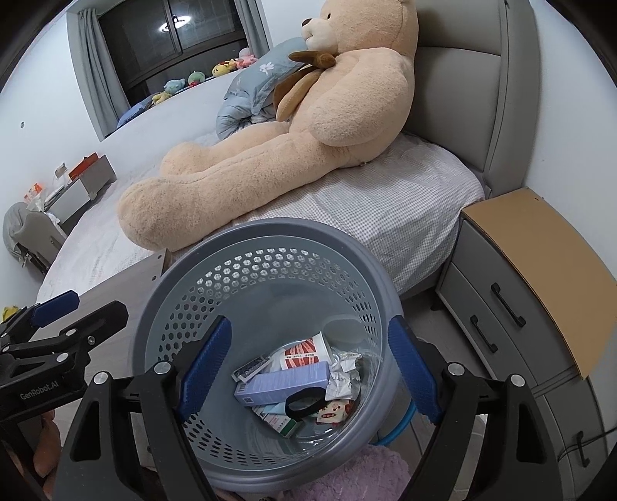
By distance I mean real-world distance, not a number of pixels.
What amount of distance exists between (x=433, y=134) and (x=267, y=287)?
2.301ft

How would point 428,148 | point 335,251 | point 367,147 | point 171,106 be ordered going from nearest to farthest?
point 335,251
point 367,147
point 428,148
point 171,106

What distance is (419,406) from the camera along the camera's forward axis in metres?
0.070

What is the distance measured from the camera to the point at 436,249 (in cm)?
52.0

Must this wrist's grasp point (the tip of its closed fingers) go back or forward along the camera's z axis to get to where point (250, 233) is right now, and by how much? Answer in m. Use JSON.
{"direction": "forward", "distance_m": 0.140}

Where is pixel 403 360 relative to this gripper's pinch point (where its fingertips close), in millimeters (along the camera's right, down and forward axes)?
(40, 7, -36)

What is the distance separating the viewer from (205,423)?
0.213 metres

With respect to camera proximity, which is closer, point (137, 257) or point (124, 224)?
point (124, 224)

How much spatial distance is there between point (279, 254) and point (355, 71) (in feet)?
1.404

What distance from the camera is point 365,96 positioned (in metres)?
0.360

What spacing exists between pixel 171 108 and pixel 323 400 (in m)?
1.893

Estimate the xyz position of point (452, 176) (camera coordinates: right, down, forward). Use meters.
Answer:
(0.365, -0.223, 0.500)

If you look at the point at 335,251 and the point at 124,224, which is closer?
the point at 335,251

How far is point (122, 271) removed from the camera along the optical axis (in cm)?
32.5

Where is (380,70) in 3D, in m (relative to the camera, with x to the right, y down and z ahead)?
(0.145, -0.395, 0.349)

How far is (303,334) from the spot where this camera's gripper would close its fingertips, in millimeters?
295

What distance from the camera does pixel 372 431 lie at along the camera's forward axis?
114 mm

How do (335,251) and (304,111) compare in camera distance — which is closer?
(335,251)

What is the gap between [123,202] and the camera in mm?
359

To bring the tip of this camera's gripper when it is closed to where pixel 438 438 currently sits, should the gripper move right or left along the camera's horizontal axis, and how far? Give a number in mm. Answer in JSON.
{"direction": "right", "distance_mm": 34}

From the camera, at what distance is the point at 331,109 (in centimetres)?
38.0

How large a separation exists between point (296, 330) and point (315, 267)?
0.556ft

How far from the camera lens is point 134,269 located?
319 millimetres

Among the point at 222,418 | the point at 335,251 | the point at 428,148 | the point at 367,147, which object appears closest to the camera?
the point at 335,251

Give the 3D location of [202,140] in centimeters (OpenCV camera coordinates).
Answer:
(-69.4, -79.7, 127.5)

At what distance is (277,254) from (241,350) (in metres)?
0.188

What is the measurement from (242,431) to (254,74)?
1.173 m
